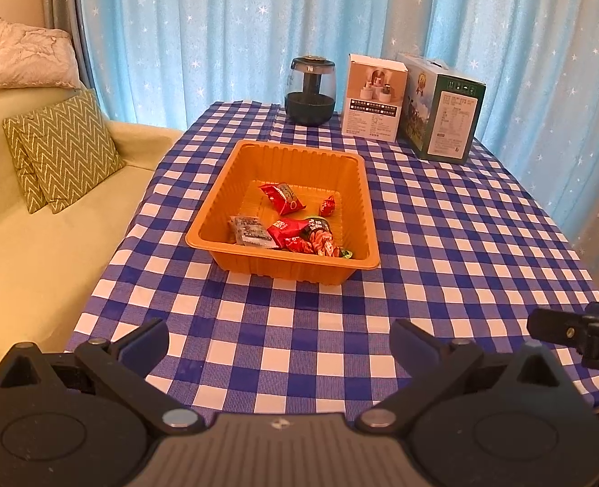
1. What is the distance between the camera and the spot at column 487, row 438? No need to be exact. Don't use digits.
Five centimetres
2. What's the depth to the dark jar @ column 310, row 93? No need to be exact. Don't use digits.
Seventy-eight centimetres
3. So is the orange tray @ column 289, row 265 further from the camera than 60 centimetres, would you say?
No
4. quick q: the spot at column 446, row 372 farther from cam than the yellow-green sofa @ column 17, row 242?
No
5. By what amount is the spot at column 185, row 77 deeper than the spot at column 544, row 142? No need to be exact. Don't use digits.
Twenty-three centimetres
